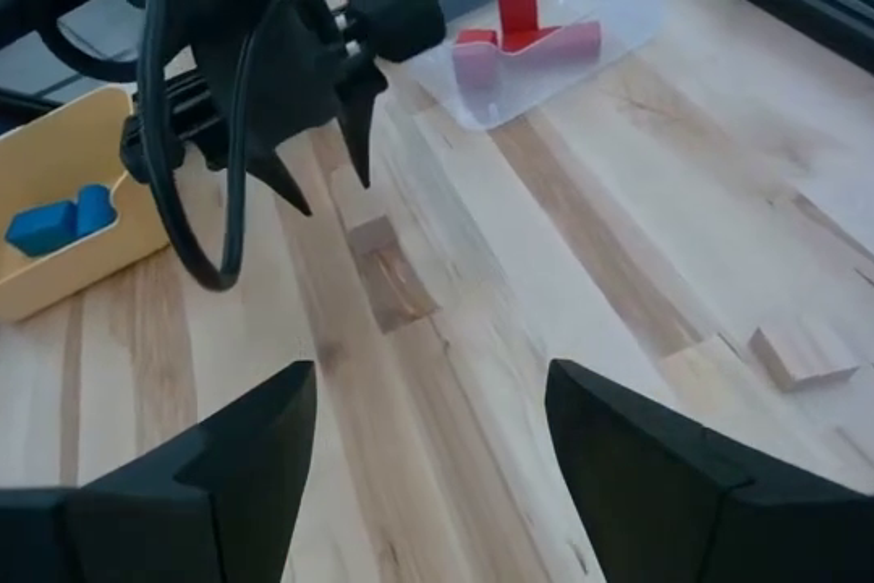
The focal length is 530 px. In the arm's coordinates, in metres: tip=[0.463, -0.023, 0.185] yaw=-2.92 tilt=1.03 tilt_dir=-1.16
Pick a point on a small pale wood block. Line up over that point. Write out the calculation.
Small pale wood block: at (805, 355)
Spot straight below the gripper: (522, 557)
Offset right in the image: about 0.148 m
Offset up in the image: about 0.078 m
Image right, in the arm's axes = (cos(yaw), sin(yaw)) = (cos(-2.92), sin(-2.92)) = (-0.976, -0.220)
Image up, in the arm's axes = (-sin(yaw), cos(yaw)) = (0.220, -0.976)
Move = offset right * image right + offset up * image up = 0.148 * (-0.976, -0.220) + 0.078 * (0.220, -0.976) = (-0.127, -0.109) m
New position = tip + move = (0.463, -0.023) + (-0.127, -0.109) = (0.336, -0.132) m
Length of the move = sqrt((-0.127)^2 + (-0.109)^2) = 0.167 m
Lined up before the move (within 0.02 m)? 0.167 >= 0.02, so no
